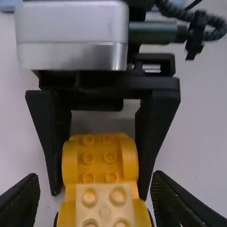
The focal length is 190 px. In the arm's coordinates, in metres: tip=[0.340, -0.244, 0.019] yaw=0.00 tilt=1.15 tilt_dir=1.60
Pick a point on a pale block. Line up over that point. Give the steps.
Pale block: pixel (104, 210)
Going straight down, the gripper lands at: (97, 190)
Offset right in the picture ≈ 0.004 m
Offset up in the picture ≈ -0.010 m
Picture right, in the arm's axes = (cos(yaw), sin(yaw)) = (cos(0.00), sin(0.00)) = (1.000, 0.000)
Picture up, in the arm's axes = (-sin(yaw), cos(yaw)) = (0.000, 1.000)
Move = offset right * picture right + offset up * picture up = 0.004 * (1.000, 0.000) + (-0.010) * (0.000, 1.000) = (0.004, -0.010) m
New position = tip + move = (0.340, -0.244) + (0.004, -0.010) = (0.344, -0.254) m
Distance to move = sqrt(0.004^2 + (-0.010)^2) = 0.011 m
Lined up before the move (within 0.02 m)? 0.011 < 0.02, so yes
